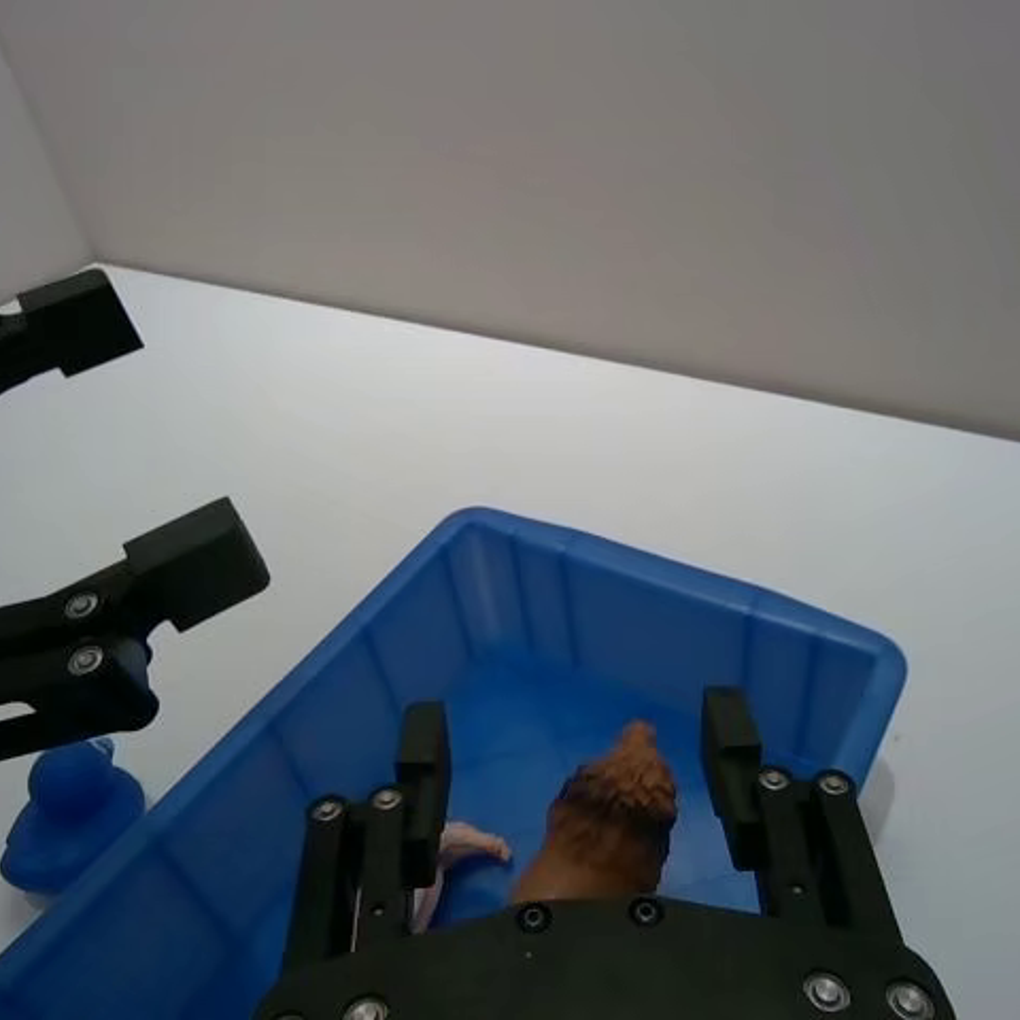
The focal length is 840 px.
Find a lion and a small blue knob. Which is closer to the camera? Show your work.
Lion: pixel (608, 819), depth ~ 19.8 cm
Small blue knob: pixel (79, 806), depth ~ 29.6 cm
Comparison: 19.8 < 29.6
Closer to the camera: lion
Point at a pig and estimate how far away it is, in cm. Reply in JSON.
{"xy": [468, 846], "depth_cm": 28.6}
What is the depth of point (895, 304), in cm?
44.1
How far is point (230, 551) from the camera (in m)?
0.14
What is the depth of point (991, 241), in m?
0.40
